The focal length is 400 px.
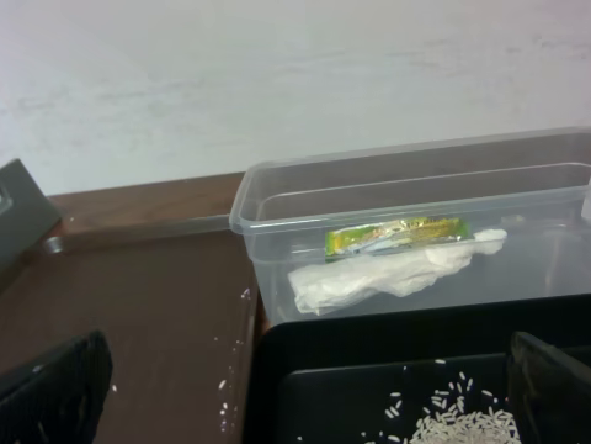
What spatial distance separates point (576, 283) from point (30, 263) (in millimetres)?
552

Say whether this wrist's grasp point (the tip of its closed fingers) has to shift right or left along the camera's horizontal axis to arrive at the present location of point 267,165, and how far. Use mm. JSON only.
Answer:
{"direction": "left", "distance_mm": 27}

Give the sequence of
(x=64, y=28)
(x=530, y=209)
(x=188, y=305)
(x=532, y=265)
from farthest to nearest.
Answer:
(x=64, y=28) → (x=188, y=305) → (x=532, y=265) → (x=530, y=209)

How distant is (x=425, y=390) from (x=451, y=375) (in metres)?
0.022

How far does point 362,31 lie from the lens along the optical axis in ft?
1.694

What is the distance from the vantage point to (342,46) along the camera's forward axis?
0.527 m

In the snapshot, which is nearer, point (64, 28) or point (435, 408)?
point (435, 408)

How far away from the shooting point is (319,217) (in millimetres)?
258

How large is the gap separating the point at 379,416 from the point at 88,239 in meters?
0.404

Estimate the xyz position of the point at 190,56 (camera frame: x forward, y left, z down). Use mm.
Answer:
(541, 143, -225)

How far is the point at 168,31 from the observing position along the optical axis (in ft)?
1.729

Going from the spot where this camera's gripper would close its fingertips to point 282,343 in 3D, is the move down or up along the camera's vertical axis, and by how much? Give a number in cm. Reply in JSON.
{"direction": "down", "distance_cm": 5.1}

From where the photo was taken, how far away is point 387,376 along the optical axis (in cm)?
27.7

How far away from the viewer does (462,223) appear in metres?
0.255

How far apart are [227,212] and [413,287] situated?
11.51 inches

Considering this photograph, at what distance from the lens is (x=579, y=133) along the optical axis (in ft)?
1.155

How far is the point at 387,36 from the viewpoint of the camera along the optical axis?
0.518 m

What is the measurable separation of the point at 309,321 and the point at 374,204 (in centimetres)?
16.2

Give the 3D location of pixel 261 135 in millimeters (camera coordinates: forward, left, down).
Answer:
(594, 50, -129)

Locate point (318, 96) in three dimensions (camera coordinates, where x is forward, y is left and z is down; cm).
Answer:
(56.2, -3.2, -17.6)

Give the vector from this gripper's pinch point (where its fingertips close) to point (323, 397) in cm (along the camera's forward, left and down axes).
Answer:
(17.5, -1.7, 8.4)

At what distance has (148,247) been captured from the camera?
1.545 feet

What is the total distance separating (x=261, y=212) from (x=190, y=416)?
167 mm

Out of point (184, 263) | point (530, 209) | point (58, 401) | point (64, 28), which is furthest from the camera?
point (64, 28)

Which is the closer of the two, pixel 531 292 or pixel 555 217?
pixel 555 217

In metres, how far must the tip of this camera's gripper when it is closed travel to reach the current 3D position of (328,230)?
0.169

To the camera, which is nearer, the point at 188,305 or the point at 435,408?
the point at 435,408
